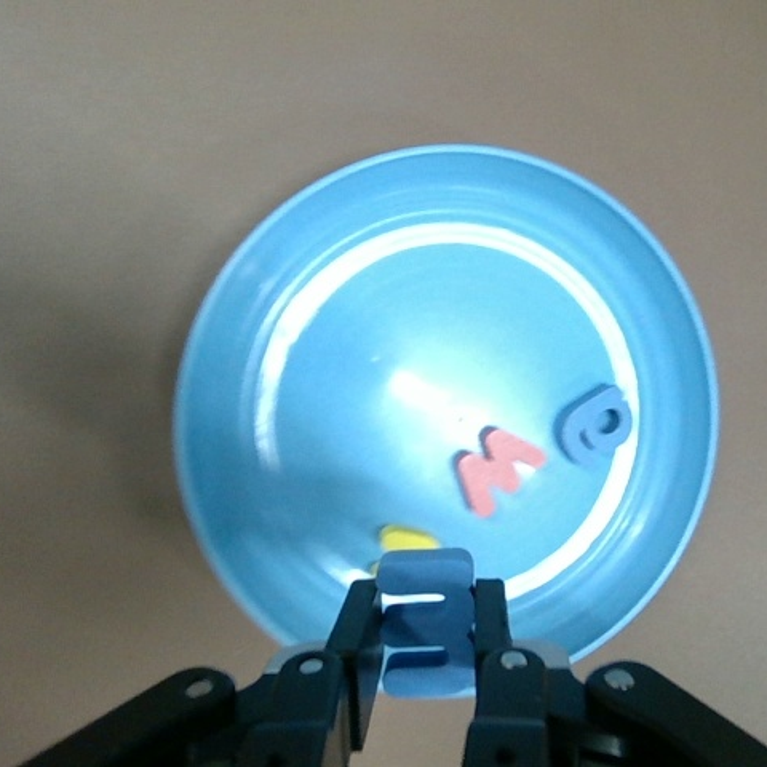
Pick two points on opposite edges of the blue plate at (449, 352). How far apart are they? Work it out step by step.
Real span ≈ 19.5 cm
Edge pixels: (180, 384), (716, 411)
Span in pixels = √((716 - 180)² + (411 - 384)²) = 537 px
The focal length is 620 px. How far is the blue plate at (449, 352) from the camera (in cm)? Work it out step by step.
Distance from the camera = focal length × real span / span in pixels = 620 × 19.5 / 537 = 22.5 cm
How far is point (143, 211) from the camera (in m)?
0.215
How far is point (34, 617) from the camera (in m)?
0.211
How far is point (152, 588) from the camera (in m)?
0.219
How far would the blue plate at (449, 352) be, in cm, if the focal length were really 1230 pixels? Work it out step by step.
Distance from the camera = focal length × real span / span in pixels = 1230 × 19.5 / 537 = 44.7 cm
